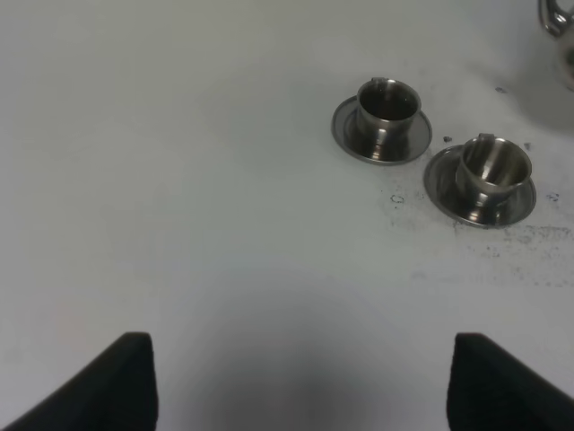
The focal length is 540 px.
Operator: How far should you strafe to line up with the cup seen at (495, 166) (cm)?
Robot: 17.2 centimetres right
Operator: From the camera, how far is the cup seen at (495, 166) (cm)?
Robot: Approx. 46.7 centimetres
